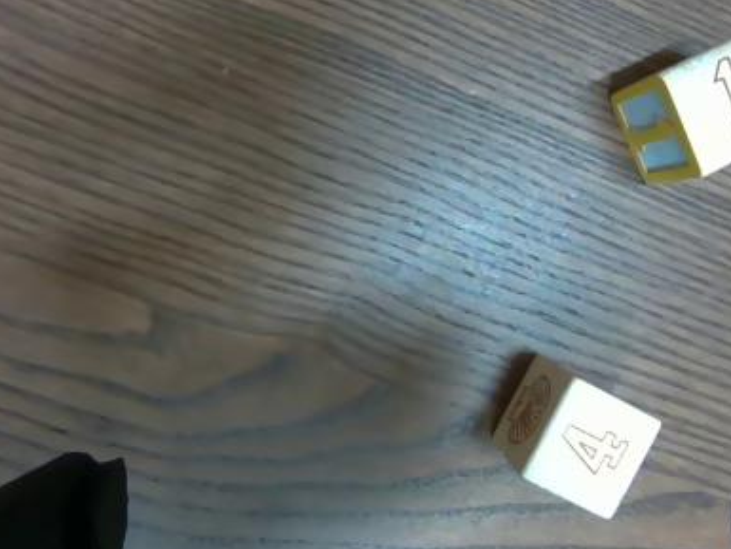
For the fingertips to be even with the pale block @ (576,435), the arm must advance 6 centimeters.
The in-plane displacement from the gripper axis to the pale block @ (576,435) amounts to 5 centimeters to the right and 4 centimeters down.
